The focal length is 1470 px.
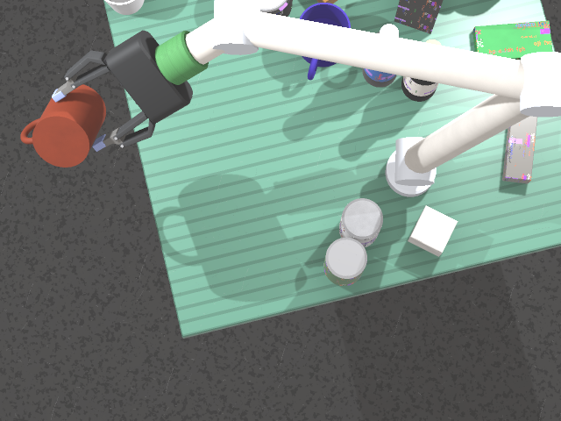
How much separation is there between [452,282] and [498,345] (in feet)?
0.529

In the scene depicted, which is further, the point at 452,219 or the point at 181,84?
the point at 452,219

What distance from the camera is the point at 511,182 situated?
2.463 metres

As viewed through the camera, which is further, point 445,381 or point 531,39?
point 445,381

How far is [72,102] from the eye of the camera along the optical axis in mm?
2120

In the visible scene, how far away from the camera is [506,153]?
8.050 feet

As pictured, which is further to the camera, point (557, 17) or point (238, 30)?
point (557, 17)

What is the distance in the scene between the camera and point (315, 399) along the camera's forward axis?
10.079ft

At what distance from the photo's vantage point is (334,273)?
91.36 inches

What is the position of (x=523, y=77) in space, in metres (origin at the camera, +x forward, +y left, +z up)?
(1.816, -0.301, 0.164)

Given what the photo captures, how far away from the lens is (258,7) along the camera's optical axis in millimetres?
2018

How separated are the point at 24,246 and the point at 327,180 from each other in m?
0.916

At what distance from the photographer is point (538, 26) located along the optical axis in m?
2.474

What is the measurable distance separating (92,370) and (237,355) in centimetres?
30.5

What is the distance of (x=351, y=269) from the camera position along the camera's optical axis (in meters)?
2.319

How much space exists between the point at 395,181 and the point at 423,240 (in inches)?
4.36

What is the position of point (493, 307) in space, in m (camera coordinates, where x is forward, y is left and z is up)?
(3.100, -0.448, -0.204)
